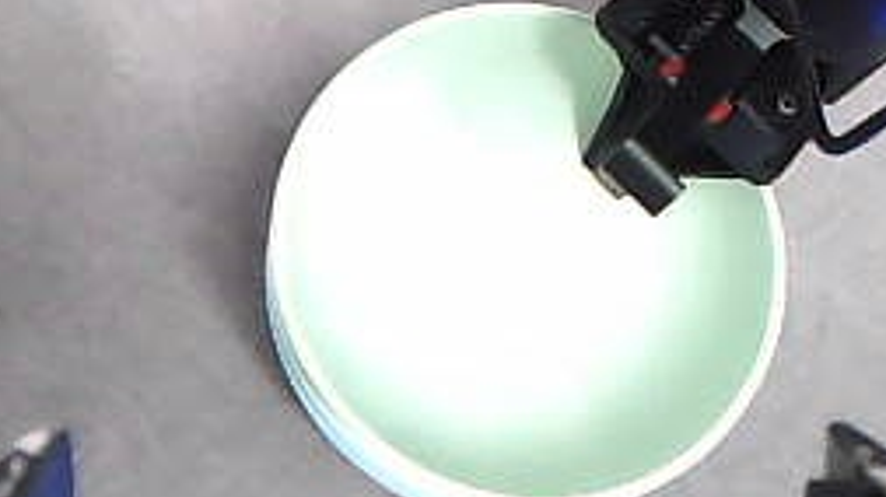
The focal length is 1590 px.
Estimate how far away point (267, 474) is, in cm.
46.3
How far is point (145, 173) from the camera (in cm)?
49.8
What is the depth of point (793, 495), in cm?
48.3
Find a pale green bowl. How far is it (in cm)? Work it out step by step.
Pixel: (527, 351)
Endpoints: (321, 97), (699, 461)
Span in the image = sqrt((699 - 321)^2 + (461 - 97)^2) = 525 px
True span ≈ 14.4 cm
Depth = focal length * true span / span in the image = 1590 * 14.4 / 525 = 43.6 cm
